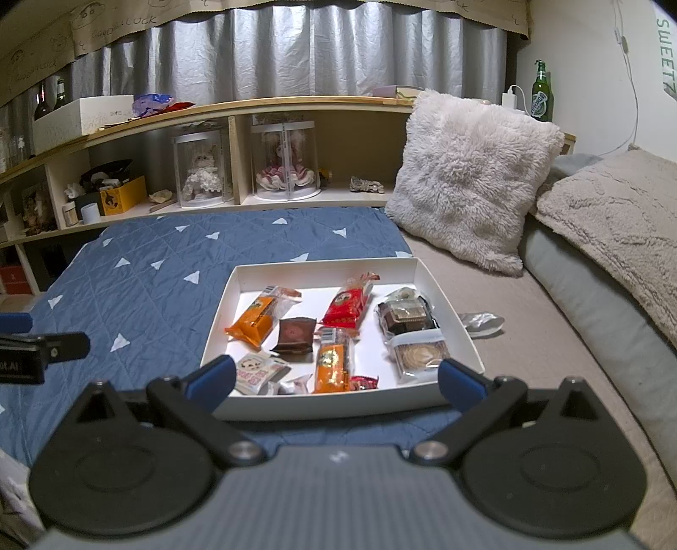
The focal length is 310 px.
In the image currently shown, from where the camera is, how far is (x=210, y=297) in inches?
20.47

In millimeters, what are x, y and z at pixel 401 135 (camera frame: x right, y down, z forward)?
(221, -531, 978)

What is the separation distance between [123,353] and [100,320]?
11.4cm

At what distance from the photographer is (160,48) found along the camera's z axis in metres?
0.754

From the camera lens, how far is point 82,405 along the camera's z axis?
62 millimetres

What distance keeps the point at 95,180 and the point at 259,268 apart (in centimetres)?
86.0

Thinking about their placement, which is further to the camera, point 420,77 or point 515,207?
point 420,77

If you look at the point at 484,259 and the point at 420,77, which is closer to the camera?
the point at 484,259

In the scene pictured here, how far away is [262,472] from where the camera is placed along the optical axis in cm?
5.1

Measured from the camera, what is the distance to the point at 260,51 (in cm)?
83.2

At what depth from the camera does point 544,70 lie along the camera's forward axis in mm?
723

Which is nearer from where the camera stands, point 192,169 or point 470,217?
point 470,217

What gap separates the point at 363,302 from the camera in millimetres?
469

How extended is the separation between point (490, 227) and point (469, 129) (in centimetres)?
21.7

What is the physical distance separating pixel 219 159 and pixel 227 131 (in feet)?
0.277

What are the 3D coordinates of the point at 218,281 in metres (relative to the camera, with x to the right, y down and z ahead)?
(-0.220, -0.013, 0.552)

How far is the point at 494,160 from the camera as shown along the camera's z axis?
0.550 m
